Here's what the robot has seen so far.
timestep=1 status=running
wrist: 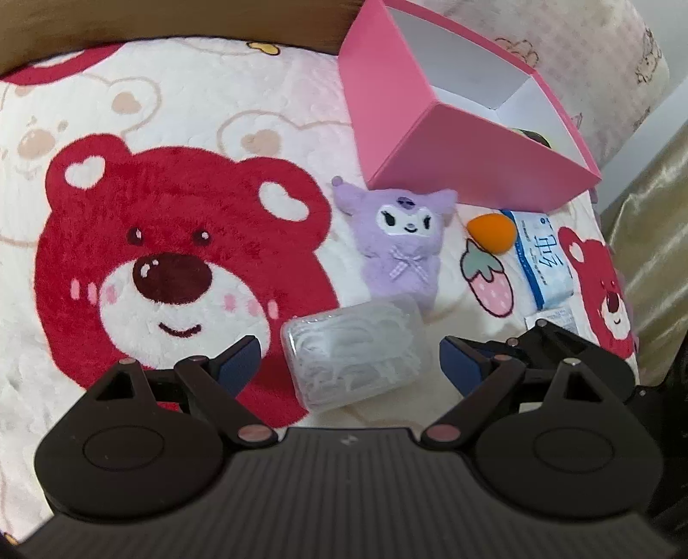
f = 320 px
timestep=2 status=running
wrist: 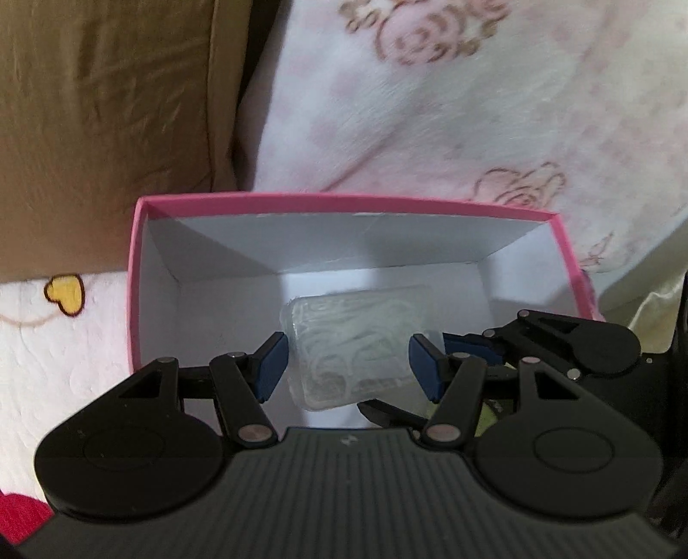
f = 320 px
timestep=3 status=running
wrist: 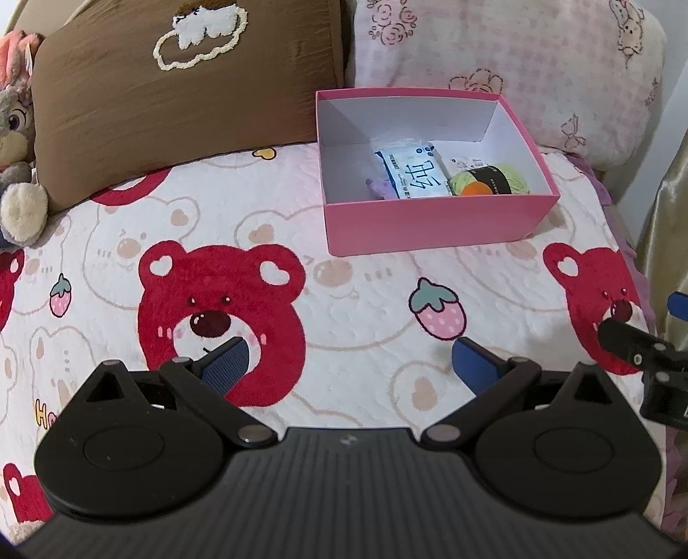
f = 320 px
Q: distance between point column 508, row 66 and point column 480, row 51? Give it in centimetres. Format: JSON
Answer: {"result_cm": 5.4}
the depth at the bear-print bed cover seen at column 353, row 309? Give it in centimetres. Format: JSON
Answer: {"result_cm": 36.7}
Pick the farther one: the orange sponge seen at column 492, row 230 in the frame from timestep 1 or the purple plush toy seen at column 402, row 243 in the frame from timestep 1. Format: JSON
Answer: {"result": "orange sponge"}
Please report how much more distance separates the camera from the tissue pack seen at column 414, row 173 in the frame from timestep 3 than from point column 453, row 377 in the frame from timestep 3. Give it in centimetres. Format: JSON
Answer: {"result_cm": 6.1}
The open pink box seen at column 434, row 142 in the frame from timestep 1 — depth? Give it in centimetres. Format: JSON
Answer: {"result_cm": 21.1}
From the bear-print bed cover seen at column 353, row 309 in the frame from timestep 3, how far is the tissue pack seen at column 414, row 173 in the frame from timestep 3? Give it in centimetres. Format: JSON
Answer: {"result_cm": 18.4}
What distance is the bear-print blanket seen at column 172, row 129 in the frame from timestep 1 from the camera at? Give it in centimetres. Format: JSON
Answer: {"result_cm": 21.9}
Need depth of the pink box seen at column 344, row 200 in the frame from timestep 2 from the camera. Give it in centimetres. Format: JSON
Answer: {"result_cm": 14.5}
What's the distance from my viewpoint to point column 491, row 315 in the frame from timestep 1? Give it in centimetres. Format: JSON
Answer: {"result_cm": 27.4}
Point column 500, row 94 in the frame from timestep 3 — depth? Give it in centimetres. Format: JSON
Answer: {"result_cm": 39.3}
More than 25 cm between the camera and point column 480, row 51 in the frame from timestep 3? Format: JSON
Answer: {"result": true}
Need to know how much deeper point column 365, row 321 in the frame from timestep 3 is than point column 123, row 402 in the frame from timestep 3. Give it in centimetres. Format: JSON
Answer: {"result_cm": 30.0}
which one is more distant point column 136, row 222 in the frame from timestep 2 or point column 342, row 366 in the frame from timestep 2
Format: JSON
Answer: {"result": "point column 342, row 366 in the frame from timestep 2"}
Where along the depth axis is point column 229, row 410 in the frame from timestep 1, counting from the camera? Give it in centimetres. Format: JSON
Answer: {"result_cm": 7.0}
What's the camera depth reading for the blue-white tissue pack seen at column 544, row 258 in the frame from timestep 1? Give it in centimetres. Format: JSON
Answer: {"result_cm": 32.0}
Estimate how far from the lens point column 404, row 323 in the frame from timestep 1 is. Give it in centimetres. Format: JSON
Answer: {"result_cm": 20.5}
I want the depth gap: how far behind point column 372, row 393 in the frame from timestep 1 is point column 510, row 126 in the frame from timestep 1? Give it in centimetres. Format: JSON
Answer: {"result_cm": 22.3}
